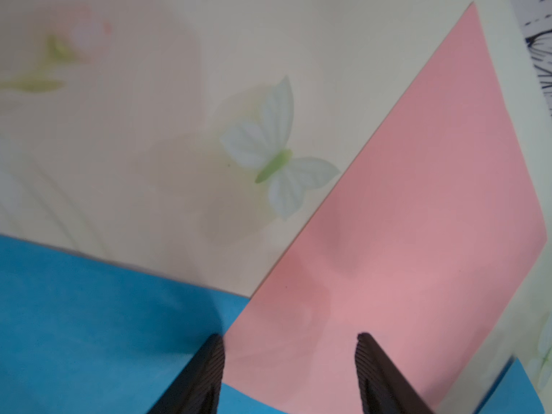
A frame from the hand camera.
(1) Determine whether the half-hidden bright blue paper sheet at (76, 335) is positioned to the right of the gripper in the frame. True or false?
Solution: False
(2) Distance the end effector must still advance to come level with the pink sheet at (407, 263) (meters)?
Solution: 0.044 m
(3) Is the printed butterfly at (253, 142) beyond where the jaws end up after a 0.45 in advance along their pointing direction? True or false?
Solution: True
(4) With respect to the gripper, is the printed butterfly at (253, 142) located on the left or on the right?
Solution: Left
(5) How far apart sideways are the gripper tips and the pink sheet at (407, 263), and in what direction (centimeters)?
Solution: 6.2 cm to the right
